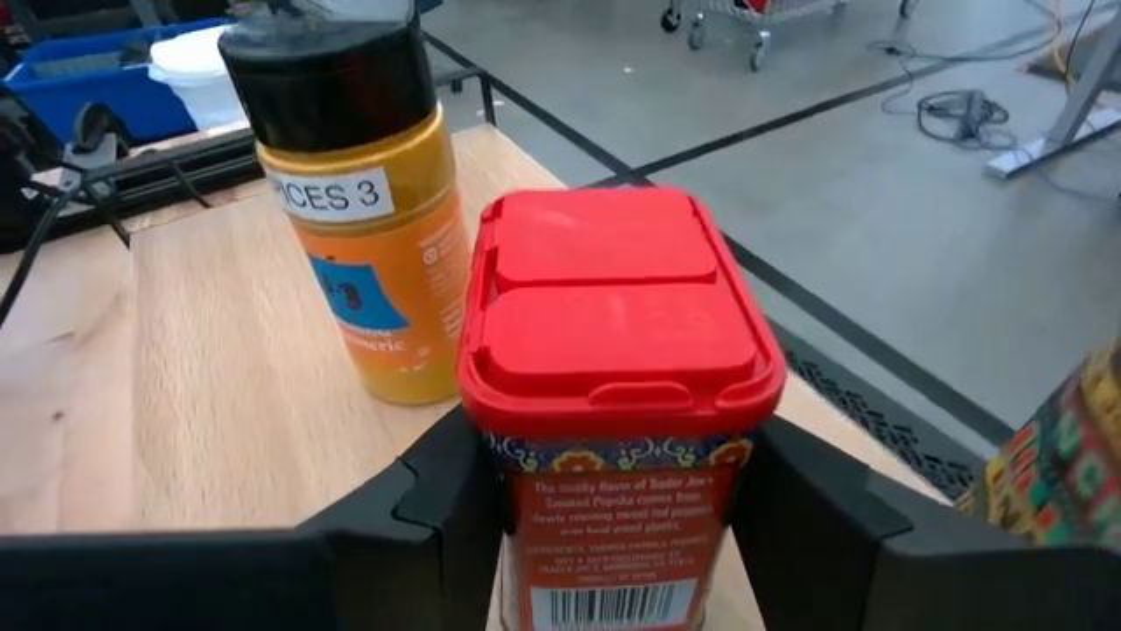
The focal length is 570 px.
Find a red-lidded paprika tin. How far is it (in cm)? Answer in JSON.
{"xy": [624, 367], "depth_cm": 7.4}
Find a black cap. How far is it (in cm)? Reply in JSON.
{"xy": [328, 72], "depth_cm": 11.4}
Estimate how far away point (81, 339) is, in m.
0.45
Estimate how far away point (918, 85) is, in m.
2.42
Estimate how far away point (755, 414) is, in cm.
7.5
